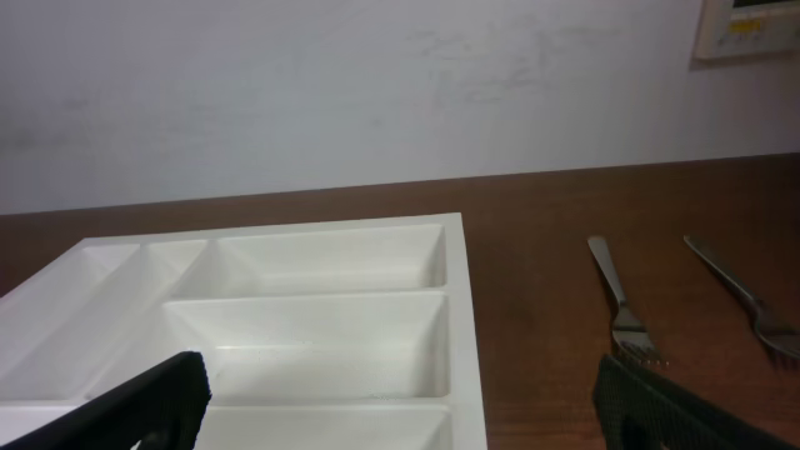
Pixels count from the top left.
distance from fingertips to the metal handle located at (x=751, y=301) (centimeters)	37
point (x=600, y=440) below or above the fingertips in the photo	below
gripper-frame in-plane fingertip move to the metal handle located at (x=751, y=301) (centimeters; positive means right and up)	[29, -12]
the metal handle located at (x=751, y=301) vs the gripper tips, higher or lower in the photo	higher
